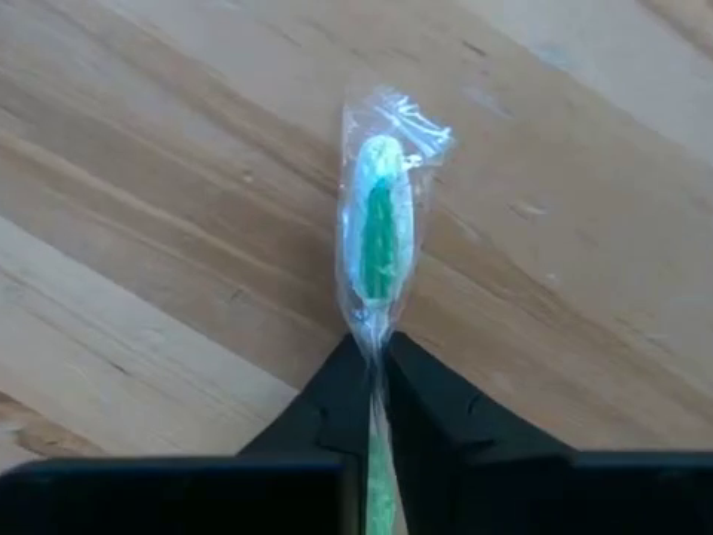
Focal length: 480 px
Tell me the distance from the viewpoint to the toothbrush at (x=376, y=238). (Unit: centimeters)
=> 9.5 centimeters
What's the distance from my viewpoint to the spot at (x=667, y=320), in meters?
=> 0.097 meters
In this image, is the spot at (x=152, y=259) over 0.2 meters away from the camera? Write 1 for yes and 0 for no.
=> 0
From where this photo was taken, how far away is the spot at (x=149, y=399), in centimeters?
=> 10.9 centimeters
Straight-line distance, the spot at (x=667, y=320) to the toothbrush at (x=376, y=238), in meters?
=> 0.060 meters
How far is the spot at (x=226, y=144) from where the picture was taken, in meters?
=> 0.092 meters
